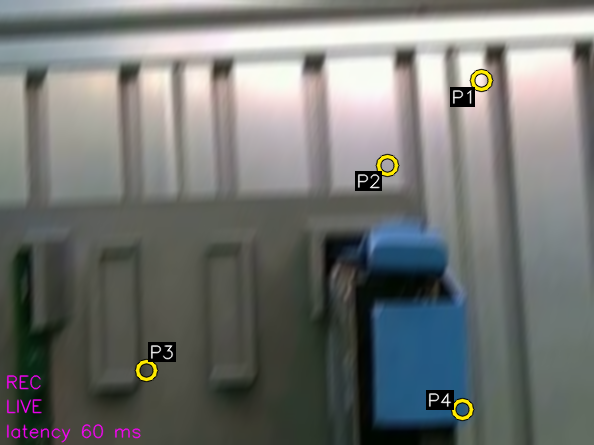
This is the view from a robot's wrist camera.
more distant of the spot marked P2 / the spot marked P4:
the spot marked P2
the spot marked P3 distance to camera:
31.3 cm
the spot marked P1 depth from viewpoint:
32.1 cm
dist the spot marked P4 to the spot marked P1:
19.5 cm
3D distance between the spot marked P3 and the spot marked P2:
13.1 cm
